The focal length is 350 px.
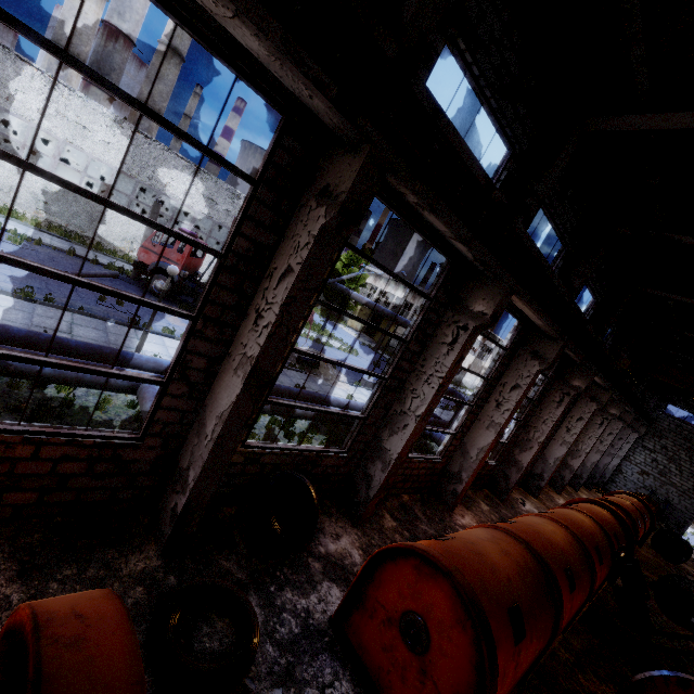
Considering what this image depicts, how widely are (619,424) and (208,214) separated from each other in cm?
3231

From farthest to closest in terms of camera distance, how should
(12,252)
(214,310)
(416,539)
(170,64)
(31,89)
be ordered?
1. (170,64)
2. (31,89)
3. (12,252)
4. (416,539)
5. (214,310)

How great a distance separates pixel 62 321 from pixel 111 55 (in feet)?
278

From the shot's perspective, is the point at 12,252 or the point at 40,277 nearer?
the point at 40,277

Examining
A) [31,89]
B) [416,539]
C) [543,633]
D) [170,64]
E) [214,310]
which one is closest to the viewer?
[214,310]

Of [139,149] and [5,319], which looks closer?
[5,319]

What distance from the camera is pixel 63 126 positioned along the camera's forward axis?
19.9 m

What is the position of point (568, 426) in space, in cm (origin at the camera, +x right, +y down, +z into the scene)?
(1108, 398, 1734)

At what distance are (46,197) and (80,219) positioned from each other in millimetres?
1873

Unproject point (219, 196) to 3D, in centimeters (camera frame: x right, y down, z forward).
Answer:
(-952, -1122, 2592)

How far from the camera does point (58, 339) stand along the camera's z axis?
7.73m

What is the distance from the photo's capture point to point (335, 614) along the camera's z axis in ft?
18.2

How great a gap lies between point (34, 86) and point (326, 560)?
27182 millimetres

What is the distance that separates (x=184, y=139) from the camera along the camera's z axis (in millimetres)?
3984

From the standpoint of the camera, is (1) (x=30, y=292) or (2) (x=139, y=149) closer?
(1) (x=30, y=292)

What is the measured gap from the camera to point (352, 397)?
19797 mm

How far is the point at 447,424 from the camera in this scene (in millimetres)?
19766

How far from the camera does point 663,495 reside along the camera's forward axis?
27.3 m

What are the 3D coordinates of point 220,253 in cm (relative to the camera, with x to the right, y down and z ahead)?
(-172, -128, 473)

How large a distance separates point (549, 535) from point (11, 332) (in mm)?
12233

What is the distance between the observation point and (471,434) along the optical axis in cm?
1154

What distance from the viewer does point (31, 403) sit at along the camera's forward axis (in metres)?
7.38

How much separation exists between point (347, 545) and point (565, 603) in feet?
13.7
